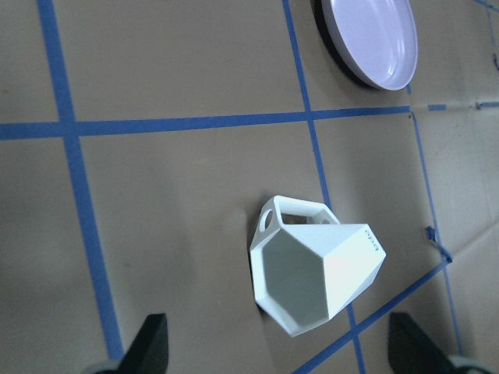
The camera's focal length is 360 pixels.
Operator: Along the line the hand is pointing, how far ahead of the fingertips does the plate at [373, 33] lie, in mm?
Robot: 350 millimeters
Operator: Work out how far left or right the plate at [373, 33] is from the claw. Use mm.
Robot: Right by 151 millimeters
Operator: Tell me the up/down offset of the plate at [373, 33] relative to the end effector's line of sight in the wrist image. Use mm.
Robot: Up by 231 millimeters
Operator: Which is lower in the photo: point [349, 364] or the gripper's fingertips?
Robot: Point [349, 364]
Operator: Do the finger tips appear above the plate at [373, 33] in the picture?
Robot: No
